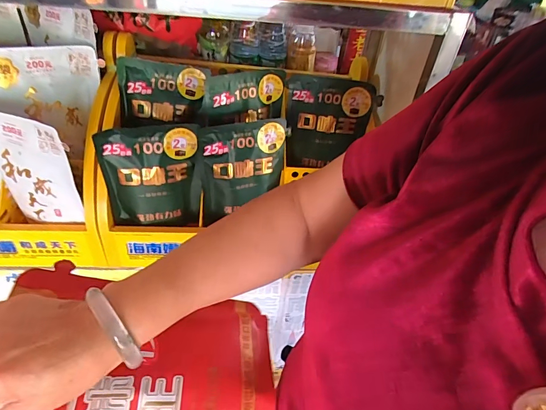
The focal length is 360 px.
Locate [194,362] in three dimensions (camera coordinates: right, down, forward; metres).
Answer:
(-0.070, 0.140, 0.319)

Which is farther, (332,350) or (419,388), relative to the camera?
(332,350)

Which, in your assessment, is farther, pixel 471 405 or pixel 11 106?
pixel 11 106

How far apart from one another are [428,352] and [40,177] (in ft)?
1.96

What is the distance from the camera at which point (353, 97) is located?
0.66 meters

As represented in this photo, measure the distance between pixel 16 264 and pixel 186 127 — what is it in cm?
40.5

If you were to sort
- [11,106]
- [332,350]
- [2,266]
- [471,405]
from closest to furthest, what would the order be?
[471,405]
[332,350]
[11,106]
[2,266]

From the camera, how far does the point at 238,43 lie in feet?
2.59

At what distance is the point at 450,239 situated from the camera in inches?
7.50

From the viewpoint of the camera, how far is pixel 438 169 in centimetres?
20.4

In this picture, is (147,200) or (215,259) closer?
(215,259)

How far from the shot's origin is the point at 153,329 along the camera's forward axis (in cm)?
27.7

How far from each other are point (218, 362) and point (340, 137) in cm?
49.4

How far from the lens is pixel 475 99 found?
0.20 metres

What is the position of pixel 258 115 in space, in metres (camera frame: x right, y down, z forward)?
(-0.028, -0.169, 0.674)

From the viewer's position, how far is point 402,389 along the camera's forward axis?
18.8 cm

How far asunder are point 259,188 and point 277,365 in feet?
1.89

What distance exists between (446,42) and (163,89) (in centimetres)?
45.9

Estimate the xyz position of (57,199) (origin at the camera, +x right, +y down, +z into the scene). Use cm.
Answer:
(-35.3, -0.9, 58.8)

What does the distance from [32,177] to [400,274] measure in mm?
582

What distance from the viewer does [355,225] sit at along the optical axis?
242 mm

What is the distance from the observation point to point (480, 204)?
18.4cm

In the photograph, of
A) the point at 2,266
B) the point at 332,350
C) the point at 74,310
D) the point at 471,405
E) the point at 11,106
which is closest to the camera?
the point at 471,405
